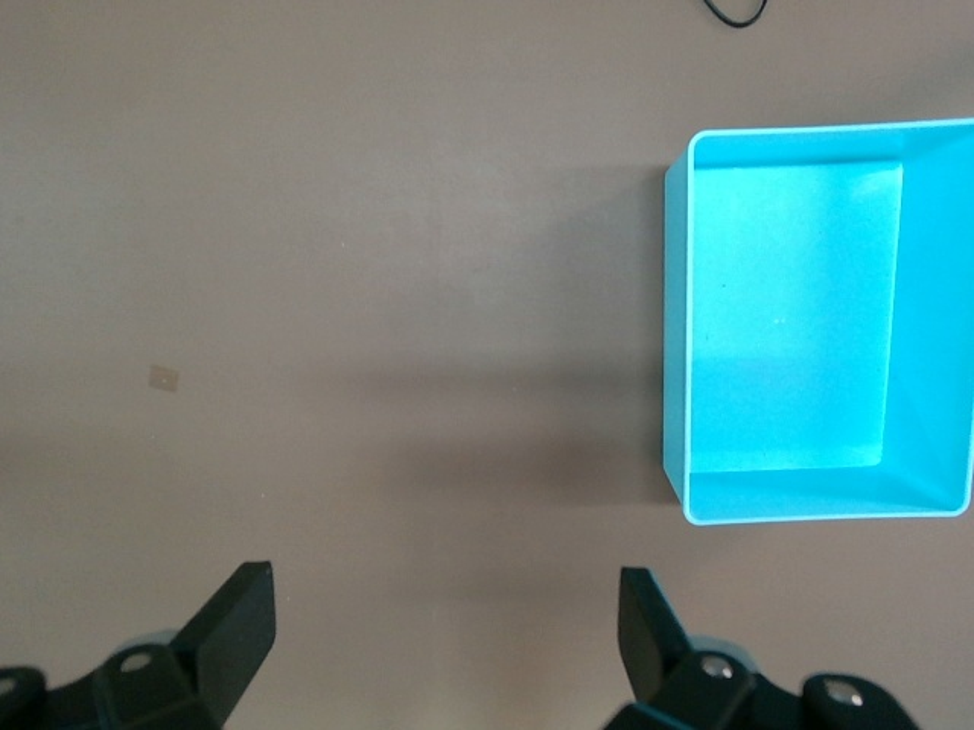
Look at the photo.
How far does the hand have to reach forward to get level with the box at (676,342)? 14.0 in along the approach axis.
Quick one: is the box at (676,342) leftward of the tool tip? No
